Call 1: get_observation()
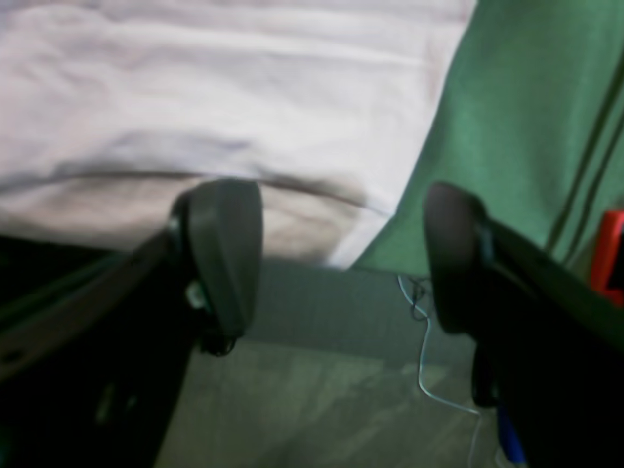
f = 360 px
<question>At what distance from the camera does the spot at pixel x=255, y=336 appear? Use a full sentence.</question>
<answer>By my estimate, the spot at pixel x=255, y=336 is 99.0 centimetres from the camera.</answer>
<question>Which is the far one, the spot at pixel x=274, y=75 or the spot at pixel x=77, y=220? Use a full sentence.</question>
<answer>Of the spot at pixel x=274, y=75 and the spot at pixel x=77, y=220, the one sitting further away is the spot at pixel x=77, y=220.</answer>
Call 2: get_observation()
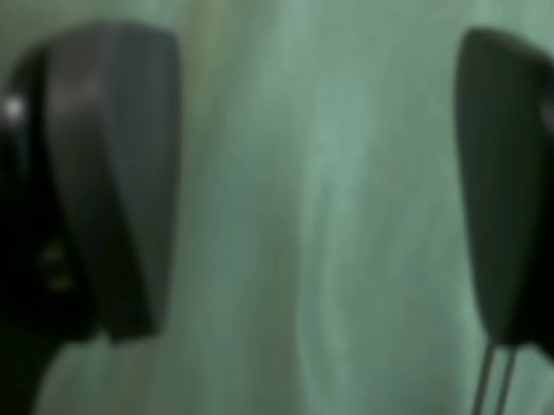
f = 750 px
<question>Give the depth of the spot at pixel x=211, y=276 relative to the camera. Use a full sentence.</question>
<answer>The estimated depth of the spot at pixel x=211, y=276 from the camera is 21.6 centimetres.</answer>
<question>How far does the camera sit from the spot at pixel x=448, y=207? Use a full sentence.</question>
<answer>The distance between the lens and the spot at pixel x=448, y=207 is 22.9 centimetres.</answer>
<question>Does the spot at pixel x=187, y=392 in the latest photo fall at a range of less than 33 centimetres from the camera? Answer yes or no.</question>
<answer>yes</answer>
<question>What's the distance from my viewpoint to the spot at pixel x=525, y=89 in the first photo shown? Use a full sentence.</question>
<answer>The range from the camera to the spot at pixel x=525, y=89 in the first photo shown is 13.3 centimetres.</answer>
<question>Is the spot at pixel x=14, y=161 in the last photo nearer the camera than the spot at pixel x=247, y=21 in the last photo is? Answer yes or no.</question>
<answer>yes</answer>
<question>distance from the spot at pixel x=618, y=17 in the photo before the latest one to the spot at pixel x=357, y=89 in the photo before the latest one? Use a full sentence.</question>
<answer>The straight-line distance between the spot at pixel x=618, y=17 in the photo before the latest one and the spot at pixel x=357, y=89 in the photo before the latest one is 10.3 centimetres.</answer>
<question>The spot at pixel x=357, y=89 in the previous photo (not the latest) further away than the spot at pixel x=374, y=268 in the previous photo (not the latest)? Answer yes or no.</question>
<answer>no</answer>
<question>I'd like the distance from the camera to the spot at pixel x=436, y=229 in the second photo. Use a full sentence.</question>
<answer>From where the picture was taken, the spot at pixel x=436, y=229 in the second photo is about 22.9 centimetres away.</answer>
